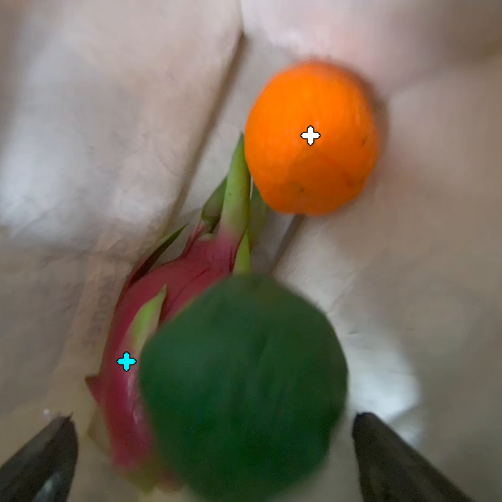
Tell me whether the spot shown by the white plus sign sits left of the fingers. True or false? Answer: False.
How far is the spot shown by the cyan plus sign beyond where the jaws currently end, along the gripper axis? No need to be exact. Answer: Approximately 0.04 m.
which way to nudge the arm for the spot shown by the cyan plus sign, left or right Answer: Left.
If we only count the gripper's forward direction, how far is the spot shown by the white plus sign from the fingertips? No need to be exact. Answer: Approximately 0.08 m.
